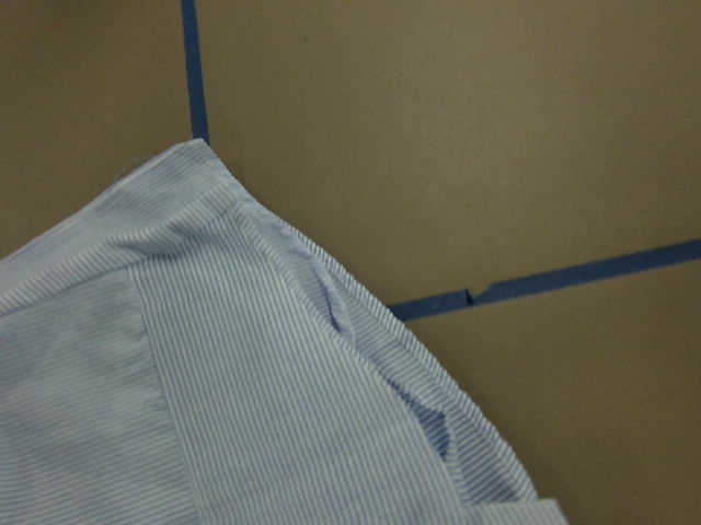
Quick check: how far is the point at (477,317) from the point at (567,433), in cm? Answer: roughly 6.5 centimetres
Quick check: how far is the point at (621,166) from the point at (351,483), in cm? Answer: roughly 21.2 centimetres
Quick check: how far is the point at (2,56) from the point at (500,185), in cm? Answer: roughly 34.3 centimetres
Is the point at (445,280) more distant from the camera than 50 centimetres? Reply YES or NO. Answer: NO
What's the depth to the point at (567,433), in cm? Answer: roughly 22.6 centimetres
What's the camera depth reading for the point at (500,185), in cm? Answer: roughly 27.2 centimetres
